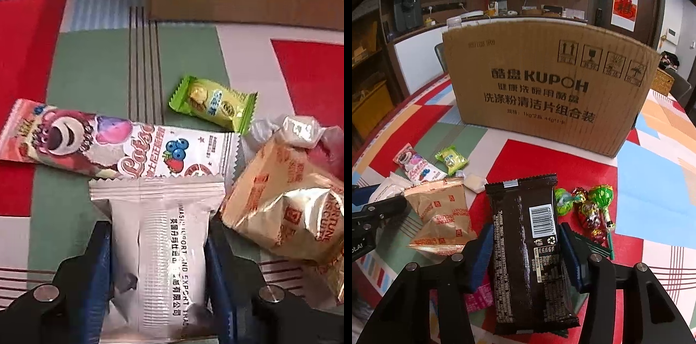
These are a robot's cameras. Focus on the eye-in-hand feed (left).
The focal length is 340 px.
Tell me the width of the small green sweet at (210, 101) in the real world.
2.2 cm
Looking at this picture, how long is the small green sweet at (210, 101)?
4.5 cm
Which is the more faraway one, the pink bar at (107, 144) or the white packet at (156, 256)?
the pink bar
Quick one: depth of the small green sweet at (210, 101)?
17.2 cm
